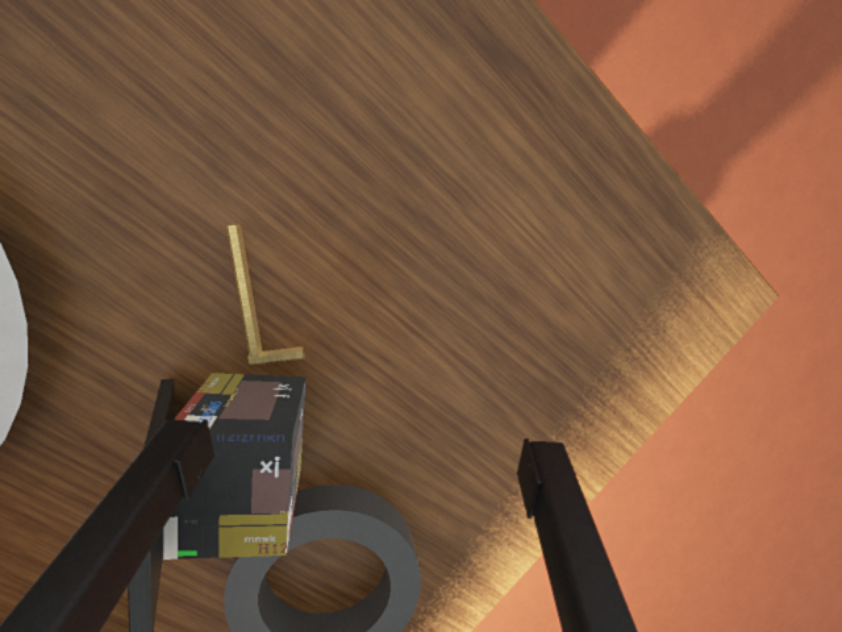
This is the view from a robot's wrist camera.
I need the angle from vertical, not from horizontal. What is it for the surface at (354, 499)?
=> Approximately 0 deg
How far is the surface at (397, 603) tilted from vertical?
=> Approximately 90 deg
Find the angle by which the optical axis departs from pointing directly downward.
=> Approximately 16 deg
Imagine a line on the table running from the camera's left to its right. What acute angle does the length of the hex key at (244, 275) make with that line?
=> Approximately 86 deg
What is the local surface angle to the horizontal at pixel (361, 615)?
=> Approximately 90 deg
